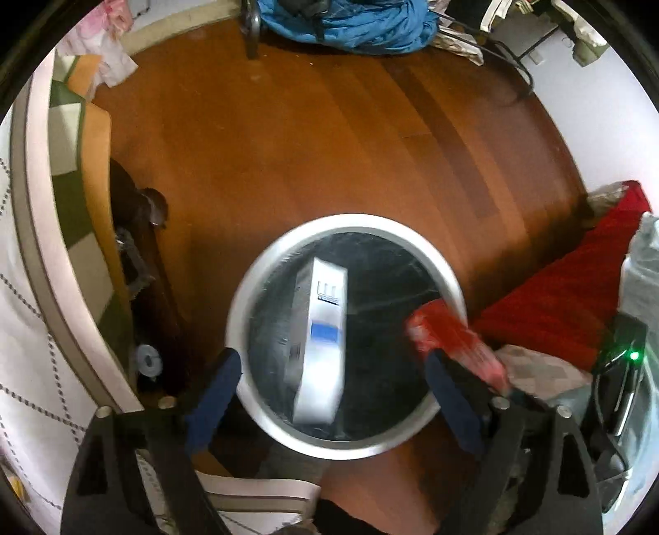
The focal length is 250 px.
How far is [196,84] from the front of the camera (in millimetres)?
459

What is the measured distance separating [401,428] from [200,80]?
863 mm

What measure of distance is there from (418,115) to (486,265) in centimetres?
47.6

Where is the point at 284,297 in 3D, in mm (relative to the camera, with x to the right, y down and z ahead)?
(-47, 17, 247)

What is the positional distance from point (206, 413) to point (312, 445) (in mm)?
177

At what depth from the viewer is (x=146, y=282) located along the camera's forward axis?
1.162 feet

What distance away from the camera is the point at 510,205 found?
663 millimetres

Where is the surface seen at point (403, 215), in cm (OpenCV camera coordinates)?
(16.3, -14.9, 55.7)

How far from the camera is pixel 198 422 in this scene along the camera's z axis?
0.069 m

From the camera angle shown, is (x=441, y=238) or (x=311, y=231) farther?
(x=441, y=238)

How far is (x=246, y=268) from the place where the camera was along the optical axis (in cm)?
47.3

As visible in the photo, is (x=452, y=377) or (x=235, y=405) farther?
(x=235, y=405)

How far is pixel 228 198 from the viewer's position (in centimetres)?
47.2

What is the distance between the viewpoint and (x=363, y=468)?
0.495 m

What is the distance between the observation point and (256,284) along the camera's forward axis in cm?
21.8

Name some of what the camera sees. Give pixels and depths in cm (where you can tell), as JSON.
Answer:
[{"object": "wooden floor", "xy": [312, 131], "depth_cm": 52.3}, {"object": "blue bag", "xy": [350, 24]}, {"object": "round white-rimmed bin", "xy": [243, 296], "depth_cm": 21.3}]

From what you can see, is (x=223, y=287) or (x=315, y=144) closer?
(x=223, y=287)

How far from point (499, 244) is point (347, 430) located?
67.3cm
